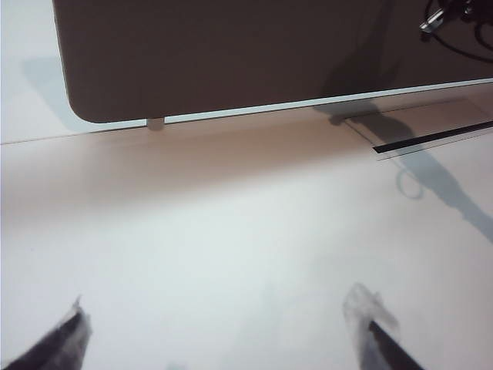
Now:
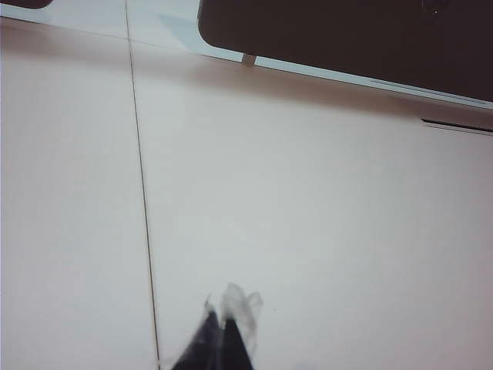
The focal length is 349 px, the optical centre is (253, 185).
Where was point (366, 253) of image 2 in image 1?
out of view
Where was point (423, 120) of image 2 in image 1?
[375, 149]
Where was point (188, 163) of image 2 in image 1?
out of view
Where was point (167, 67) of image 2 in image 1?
[39, 188]
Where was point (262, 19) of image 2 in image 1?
[159, 81]
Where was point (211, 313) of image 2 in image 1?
moved
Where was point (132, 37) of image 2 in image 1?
out of view
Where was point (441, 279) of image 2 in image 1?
out of view
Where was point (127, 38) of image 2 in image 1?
out of view
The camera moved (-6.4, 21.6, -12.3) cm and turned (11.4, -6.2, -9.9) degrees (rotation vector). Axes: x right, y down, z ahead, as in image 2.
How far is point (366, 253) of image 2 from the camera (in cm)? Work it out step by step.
Same point in image 1: out of view, so can't triangulate
Depth: about 31.9 cm
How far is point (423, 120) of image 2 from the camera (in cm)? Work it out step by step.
Same point in image 1: (375, 149)
Lens distortion: small
With the camera's turn undone = (375, 149) rotated by (-11.4, 6.2, 9.9) degrees = (418, 244)
Parallax in y = 244 - 120 = 124 px
Pixels from centre = 244 - 185 = 59 px
Depth = (focal length * move down - pixels from centre * move ahead) / parallax = (349 * 21.6 - 59 * (-12.3)) / 124 = (7538.4 - (-725.7)) / 124 = 8264.1 / 124 = 66.6 cm
